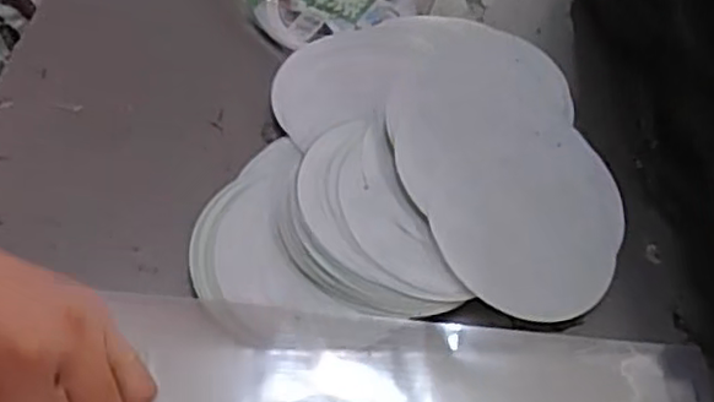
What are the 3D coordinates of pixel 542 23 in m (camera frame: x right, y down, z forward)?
(0.140, -0.133, 0.594)

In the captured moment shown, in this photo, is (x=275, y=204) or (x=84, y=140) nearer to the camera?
(x=275, y=204)

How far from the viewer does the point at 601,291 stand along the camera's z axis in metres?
0.47

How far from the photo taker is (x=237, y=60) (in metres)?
0.56

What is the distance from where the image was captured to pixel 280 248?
0.45 metres

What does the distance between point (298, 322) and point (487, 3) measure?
0.31 metres

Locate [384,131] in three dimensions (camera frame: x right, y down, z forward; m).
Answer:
(0.017, -0.043, 0.492)

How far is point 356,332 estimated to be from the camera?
16.74 inches

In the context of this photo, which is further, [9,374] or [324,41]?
[324,41]

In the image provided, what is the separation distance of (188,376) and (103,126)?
0.667 ft

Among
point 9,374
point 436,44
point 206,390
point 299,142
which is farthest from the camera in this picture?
point 436,44

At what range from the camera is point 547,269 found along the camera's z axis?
46.2 cm

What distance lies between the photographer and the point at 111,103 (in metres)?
0.54

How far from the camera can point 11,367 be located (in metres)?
0.29

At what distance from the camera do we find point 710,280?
1.503 feet

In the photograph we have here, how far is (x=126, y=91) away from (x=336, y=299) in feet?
0.74

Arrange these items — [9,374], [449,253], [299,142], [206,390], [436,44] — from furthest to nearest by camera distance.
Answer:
1. [436,44]
2. [299,142]
3. [449,253]
4. [206,390]
5. [9,374]

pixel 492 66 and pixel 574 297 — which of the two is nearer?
pixel 574 297

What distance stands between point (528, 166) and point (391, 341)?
0.498 ft

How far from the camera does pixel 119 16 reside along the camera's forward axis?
584 mm

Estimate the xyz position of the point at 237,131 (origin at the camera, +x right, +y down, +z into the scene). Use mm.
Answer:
(-80, -46, 526)

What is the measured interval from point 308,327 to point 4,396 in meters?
0.17

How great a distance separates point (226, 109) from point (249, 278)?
0.14 metres
